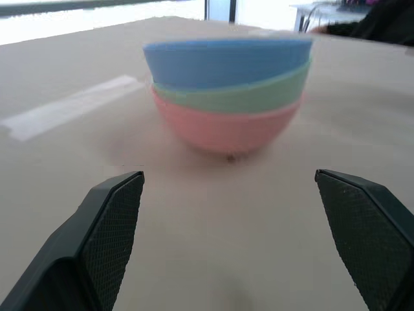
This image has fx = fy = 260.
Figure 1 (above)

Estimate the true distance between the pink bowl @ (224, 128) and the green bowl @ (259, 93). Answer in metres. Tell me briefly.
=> Somewhere around 0.037 m.
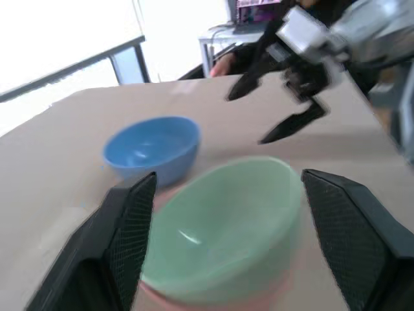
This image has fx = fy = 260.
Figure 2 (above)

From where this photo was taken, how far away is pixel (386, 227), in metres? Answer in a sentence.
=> The camera is 0.061 m from pixel (386, 227).
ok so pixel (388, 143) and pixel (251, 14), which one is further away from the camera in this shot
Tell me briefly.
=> Pixel (251, 14), I'd say.
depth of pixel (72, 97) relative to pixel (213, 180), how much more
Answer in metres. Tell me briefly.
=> Approximately 0.577 m.
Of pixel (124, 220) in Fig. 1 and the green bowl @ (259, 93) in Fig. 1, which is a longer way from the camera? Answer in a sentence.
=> My answer is the green bowl @ (259, 93) in Fig. 1.
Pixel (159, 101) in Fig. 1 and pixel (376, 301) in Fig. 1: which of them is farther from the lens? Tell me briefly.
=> Pixel (159, 101) in Fig. 1.
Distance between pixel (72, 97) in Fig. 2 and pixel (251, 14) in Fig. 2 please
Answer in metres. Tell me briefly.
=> Approximately 1.005 m.
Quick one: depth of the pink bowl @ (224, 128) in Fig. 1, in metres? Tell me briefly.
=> 0.196 m or so.
